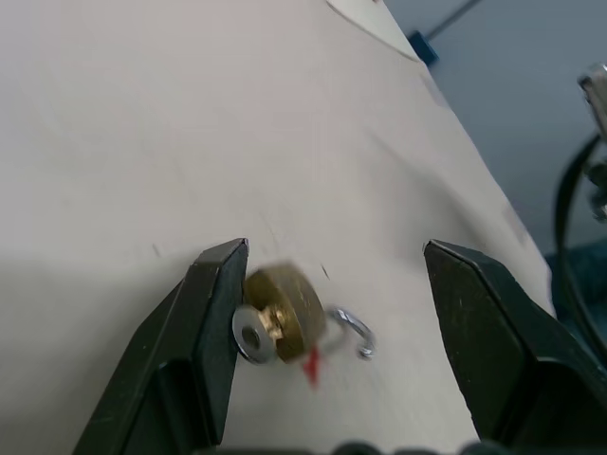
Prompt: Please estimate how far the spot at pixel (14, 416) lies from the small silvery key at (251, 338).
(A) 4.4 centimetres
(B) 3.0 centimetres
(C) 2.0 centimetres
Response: A

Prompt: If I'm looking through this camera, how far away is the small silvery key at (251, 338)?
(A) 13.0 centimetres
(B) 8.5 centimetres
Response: B

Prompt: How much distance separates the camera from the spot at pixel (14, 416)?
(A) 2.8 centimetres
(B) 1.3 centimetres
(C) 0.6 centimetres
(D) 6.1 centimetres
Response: D

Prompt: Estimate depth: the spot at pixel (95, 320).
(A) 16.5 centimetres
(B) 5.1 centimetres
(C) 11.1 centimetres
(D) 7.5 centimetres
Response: D

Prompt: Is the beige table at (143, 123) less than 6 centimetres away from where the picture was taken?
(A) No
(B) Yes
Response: A

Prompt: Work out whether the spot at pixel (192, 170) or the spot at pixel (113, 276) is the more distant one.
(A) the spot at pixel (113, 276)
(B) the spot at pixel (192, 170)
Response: B

